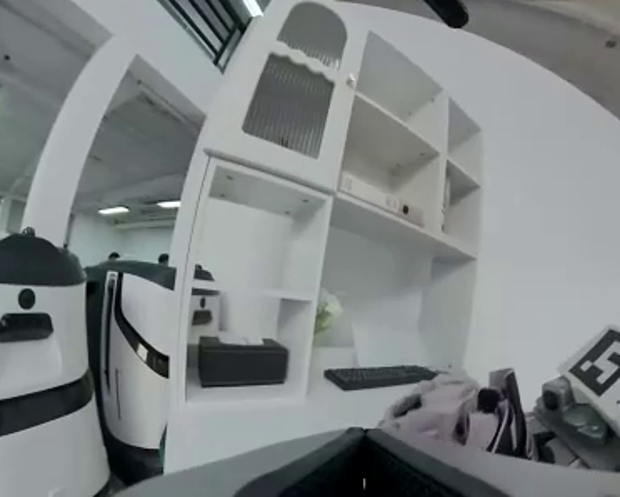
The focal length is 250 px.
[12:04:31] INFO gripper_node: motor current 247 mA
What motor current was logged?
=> The logged motor current was 247 mA.
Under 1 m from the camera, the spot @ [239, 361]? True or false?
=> True.
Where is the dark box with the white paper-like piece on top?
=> It is on a lower shelf of the white cabinet, to the left of the keyboard.
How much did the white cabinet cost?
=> Can't tell from the photo.
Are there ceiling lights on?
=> Yes, some lights are on in the background at the left.
